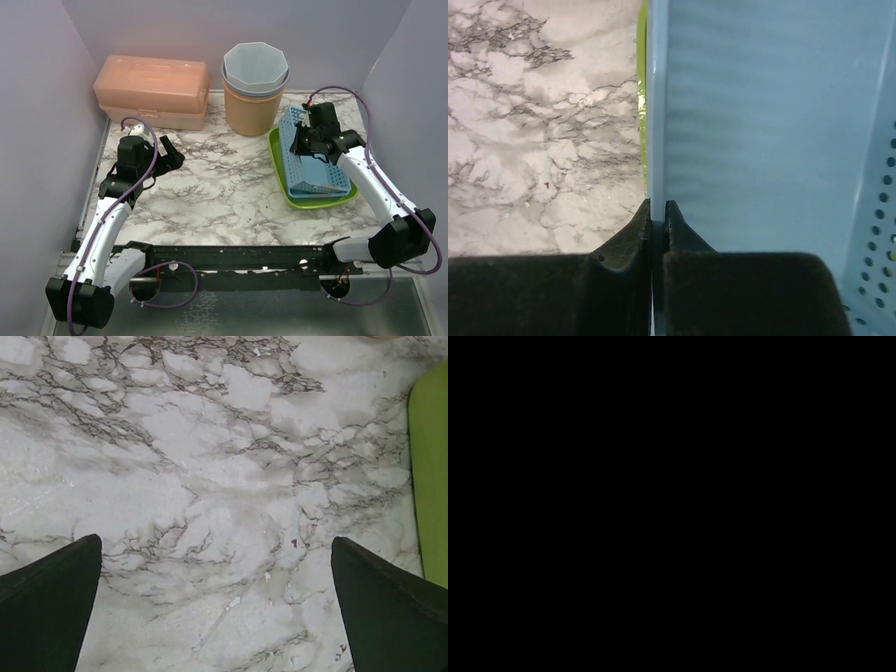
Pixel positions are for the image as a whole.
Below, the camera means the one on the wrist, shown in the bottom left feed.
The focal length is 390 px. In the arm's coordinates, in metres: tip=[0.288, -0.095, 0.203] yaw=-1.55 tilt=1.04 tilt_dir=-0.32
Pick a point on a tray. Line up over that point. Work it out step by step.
Tray: at (433, 481)
Going straight down, the gripper lands at: (109, 536)
Offset right in the image ≈ 0.360 m
Offset up in the image ≈ 0.058 m
Image right, in the arm's axes = (cos(yaw), sin(yaw)) = (cos(-1.55), sin(-1.55)) = (0.021, -1.000)
Image up, in the arm's axes = (-sin(yaw), cos(yaw)) = (1.000, 0.021)
Move = offset right · image right + offset up · image up = 0.360 · (0.021, -1.000) + 0.058 · (1.000, 0.021) = (0.066, -0.359) m
Goal = tip + move = (0.288, -0.095) + (0.066, -0.359) = (0.354, -0.454) m
Length of the move = √(0.066² + (-0.359)²) = 0.365 m
Lined up to begin with (within 0.02 m)? 0.365 ≥ 0.02, so no
